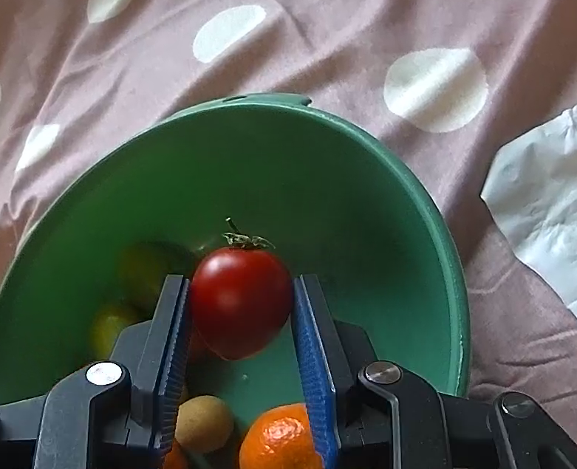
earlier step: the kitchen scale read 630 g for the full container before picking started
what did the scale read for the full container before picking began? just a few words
630 g
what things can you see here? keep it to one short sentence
a gripper holding a red tomato, a green bowl with an orange fruit and other round items in it, and a spotted cloth.
At what distance from the camera does the point at x=202, y=424 appear (inches)? No need to be exact. Spell it out.
seven inches
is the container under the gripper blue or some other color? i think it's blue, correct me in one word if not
green
Has the bowl at x=318, y=166 got more than 10 inches of space between it and the camera? Yes or no?
no
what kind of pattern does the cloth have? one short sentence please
it has pale round spots scattered over a dusky pink background.
